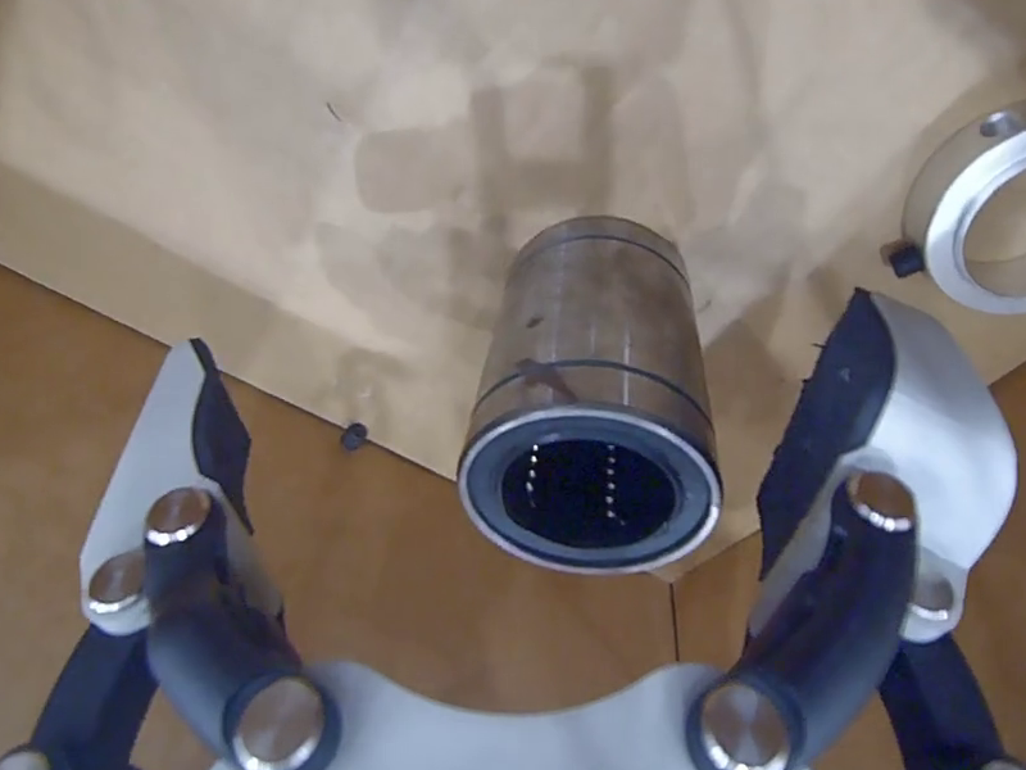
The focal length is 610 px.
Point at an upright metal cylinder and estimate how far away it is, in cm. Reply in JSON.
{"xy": [585, 388], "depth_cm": 11.4}
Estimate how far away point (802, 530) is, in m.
0.084
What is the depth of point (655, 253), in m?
0.151
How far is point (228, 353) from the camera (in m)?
0.200
